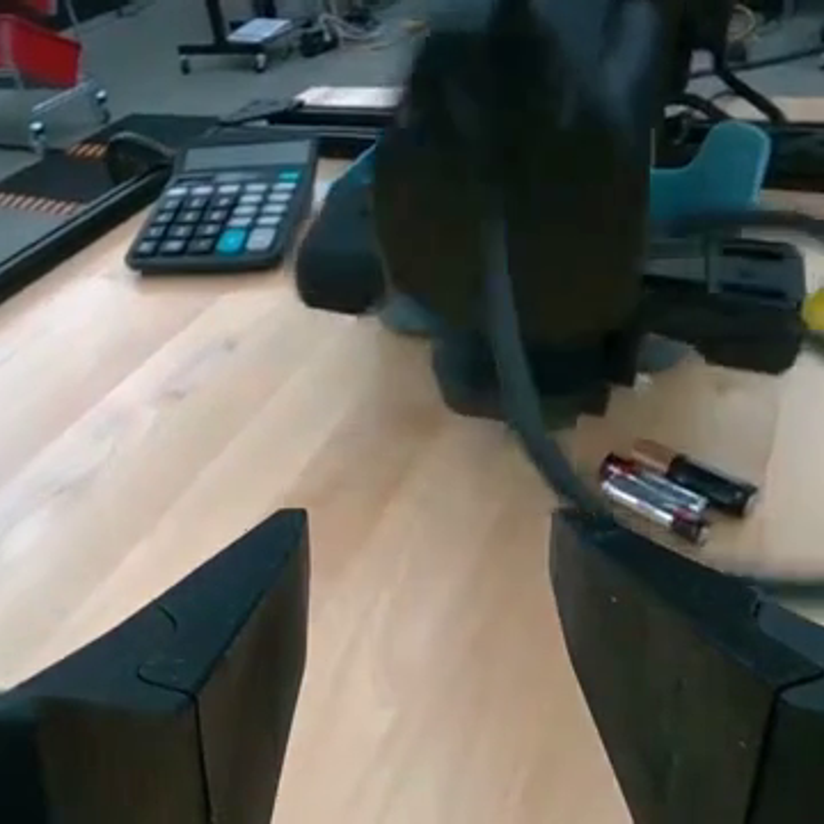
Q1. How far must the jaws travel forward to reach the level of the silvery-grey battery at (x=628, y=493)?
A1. 177 millimetres

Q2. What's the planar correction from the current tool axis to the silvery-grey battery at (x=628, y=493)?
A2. right 97 millimetres and down 76 millimetres

